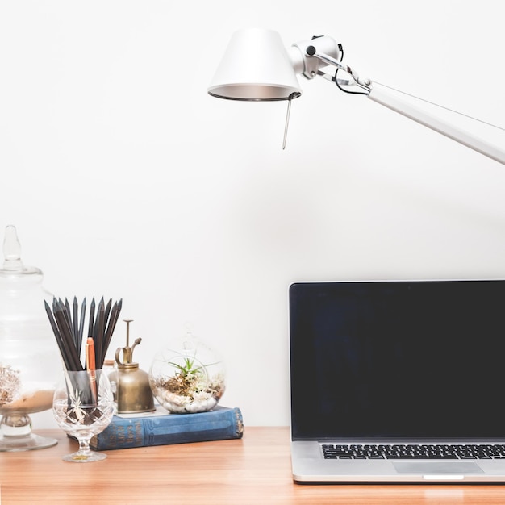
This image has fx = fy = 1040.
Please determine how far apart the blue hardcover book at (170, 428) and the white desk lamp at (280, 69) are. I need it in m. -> Around 0.57 m.
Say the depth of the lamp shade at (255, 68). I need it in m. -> Close to 1.44 m.
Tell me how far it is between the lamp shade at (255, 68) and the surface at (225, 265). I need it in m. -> Roughly 0.42 m.
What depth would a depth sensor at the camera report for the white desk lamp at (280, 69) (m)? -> 1.45 m, roughly.
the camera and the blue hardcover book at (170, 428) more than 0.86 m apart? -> Yes.
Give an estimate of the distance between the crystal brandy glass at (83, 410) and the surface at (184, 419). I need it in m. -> ~0.17 m
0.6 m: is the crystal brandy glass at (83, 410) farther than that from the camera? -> Yes.
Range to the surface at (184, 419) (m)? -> The surface at (184, 419) sits about 1.61 m away.
